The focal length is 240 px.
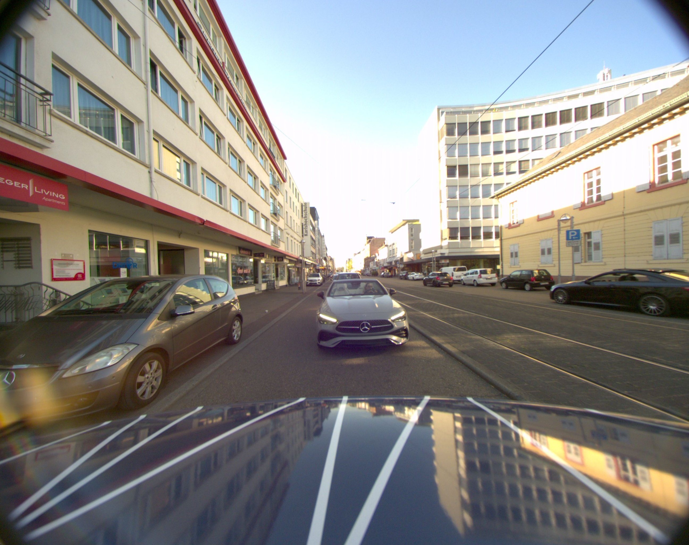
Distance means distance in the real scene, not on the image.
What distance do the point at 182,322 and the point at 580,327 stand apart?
898 centimetres

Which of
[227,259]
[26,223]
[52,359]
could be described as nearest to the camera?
[52,359]

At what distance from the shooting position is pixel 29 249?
518 centimetres

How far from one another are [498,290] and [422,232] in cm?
3103

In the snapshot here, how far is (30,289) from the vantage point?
17.0ft

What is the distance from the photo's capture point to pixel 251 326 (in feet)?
26.3

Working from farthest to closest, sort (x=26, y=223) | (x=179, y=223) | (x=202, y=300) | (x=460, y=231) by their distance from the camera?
(x=460, y=231) > (x=179, y=223) > (x=26, y=223) > (x=202, y=300)

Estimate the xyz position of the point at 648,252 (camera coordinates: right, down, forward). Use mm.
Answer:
(16228, -1217, 12957)

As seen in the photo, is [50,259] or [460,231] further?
[460,231]

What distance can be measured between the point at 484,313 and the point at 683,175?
511 inches

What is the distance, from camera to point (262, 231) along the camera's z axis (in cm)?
2064

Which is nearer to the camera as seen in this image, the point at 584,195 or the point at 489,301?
the point at 489,301

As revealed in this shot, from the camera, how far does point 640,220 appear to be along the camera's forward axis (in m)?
13.3

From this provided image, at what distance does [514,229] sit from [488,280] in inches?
237

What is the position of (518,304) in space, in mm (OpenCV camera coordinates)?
(7464, 1280, 10466)

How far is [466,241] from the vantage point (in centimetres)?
3723

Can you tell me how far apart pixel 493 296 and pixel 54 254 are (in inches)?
714

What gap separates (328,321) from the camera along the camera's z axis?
4570 millimetres

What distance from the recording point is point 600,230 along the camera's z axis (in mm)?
15286

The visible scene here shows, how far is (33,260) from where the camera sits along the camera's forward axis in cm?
518

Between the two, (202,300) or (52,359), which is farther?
(202,300)

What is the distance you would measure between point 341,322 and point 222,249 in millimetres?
11585

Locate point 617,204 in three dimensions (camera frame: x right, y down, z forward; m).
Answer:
(16.07, -4.15, 14.30)
